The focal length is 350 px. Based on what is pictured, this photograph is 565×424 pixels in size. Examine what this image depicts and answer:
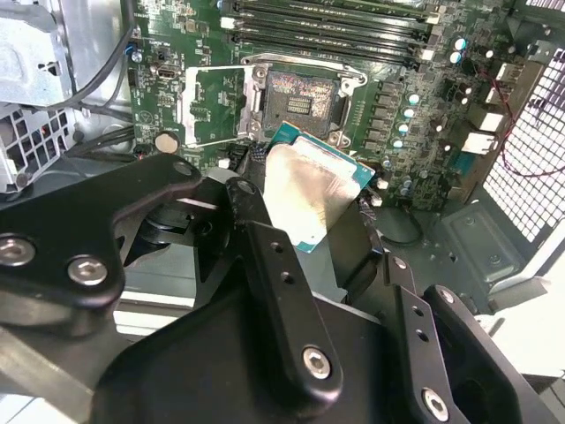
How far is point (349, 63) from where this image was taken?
0.276 m

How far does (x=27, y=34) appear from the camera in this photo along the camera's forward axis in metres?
0.195

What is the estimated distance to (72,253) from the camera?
6.4 cm

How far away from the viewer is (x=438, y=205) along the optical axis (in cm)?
35.3

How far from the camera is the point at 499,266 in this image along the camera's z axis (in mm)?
242

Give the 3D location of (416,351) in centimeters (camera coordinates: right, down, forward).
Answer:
(2.9, 3.1, 7.6)

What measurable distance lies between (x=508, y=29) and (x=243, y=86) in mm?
208

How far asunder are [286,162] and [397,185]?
233 millimetres

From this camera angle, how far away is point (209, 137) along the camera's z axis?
31.7 cm

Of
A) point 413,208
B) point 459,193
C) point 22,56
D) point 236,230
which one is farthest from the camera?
point 413,208

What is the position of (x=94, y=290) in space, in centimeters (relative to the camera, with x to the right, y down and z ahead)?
(-3.2, 1.4, 6.0)

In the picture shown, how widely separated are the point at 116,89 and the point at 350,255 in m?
0.273

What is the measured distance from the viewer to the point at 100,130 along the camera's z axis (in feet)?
1.094

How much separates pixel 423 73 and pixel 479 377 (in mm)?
252

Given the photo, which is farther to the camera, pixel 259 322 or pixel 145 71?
pixel 145 71

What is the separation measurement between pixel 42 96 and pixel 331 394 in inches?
9.58

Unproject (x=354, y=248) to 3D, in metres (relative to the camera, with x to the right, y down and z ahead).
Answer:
(0.028, 0.014, 0.131)

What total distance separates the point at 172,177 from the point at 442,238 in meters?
0.265

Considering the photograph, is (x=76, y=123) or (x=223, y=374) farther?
(x=76, y=123)

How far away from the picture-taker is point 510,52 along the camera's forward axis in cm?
26.3

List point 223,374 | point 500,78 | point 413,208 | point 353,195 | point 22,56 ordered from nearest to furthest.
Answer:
point 223,374
point 353,195
point 22,56
point 500,78
point 413,208

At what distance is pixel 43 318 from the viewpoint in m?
0.057
